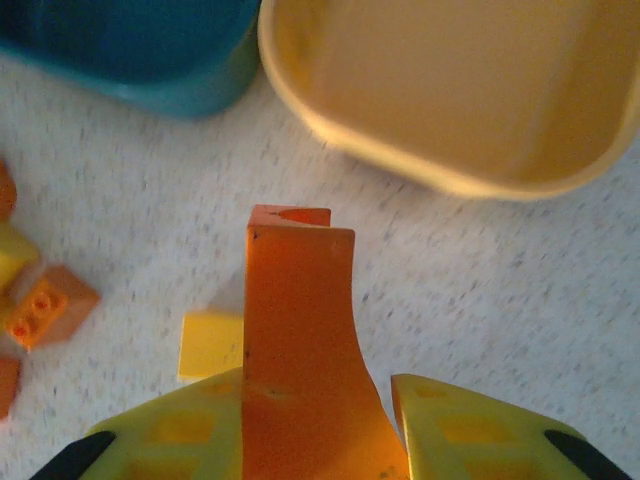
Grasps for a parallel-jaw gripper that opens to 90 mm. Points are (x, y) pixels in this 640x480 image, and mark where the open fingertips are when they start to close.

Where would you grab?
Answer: [[17, 360], [107, 254]]

